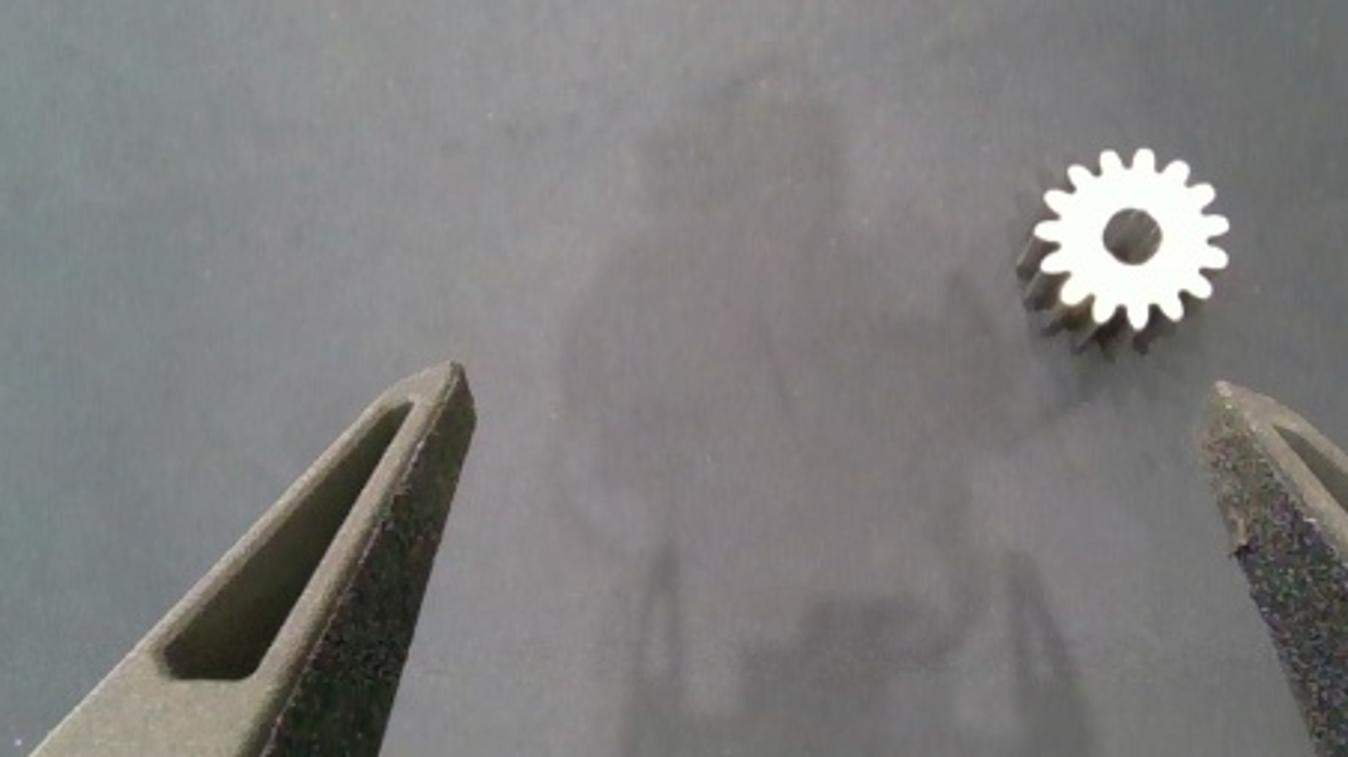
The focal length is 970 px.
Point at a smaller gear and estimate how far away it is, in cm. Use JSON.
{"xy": [1122, 254], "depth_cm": 28.2}
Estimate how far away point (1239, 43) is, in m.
0.30
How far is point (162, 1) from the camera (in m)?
0.33
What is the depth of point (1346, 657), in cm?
9.3
